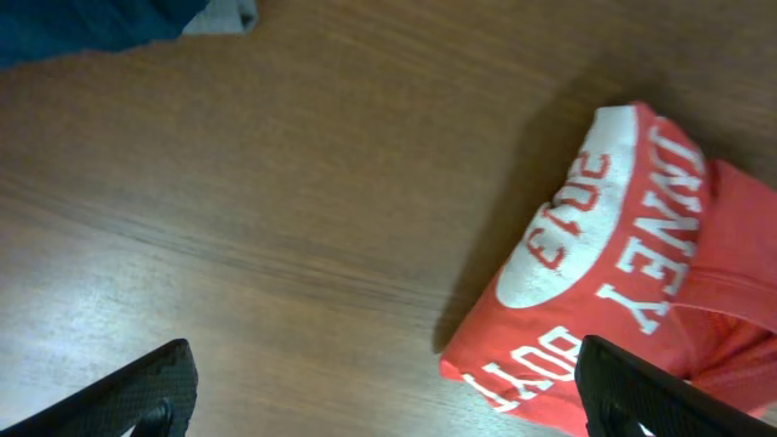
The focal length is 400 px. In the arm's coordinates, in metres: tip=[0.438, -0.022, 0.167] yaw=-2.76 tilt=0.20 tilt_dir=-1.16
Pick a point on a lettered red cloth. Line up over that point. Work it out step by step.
Lettered red cloth: pixel (640, 266)
Where the gripper would land: (390, 202)
Offset right in the image ≈ 0.141 m
Offset up in the image ≈ -0.023 m
Image right, in the arm's axes = (cos(yaw), sin(yaw)) = (cos(-2.76), sin(-2.76)) = (-0.928, -0.372)
Image up, in the arm's axes = (-sin(yaw), cos(yaw)) = (0.372, -0.928)
Move = offset right × image right + offset up × image up = 0.141 × (-0.928, -0.372) + (-0.023) × (0.372, -0.928) = (-0.139, -0.031) m
New position = tip + move = (0.438, -0.022) + (-0.139, -0.031) = (0.299, -0.053) m
Distance to move = √((-0.139)² + (-0.031)²) = 0.142 m
Lined up to begin with (within 0.02 m)? 0.142 ≥ 0.02, so no
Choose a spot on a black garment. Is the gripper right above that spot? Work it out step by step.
Black garment: pixel (50, 28)
Where the gripper would land: (390, 202)
Offset right in the image ≈ -0.153 m
Offset up in the image ≈ 0.093 m
Image right, in the arm's axes = (cos(yaw), sin(yaw)) = (cos(-2.76), sin(-2.76)) = (-0.928, -0.372)
Image up, in the arm's axes = (-sin(yaw), cos(yaw)) = (0.372, -0.928)
Move = offset right × image right + offset up × image up = -0.153 × (-0.928, -0.372) + 0.093 × (0.372, -0.928) = (0.177, -0.029) m
New position = tip + move = (0.438, -0.022) + (0.177, -0.029) = (0.615, -0.051) m
Distance to move = √(0.177² + (-0.029)²) = 0.179 m
Lined up (within 0.02 m)? 0.179 ≥ 0.02, so no
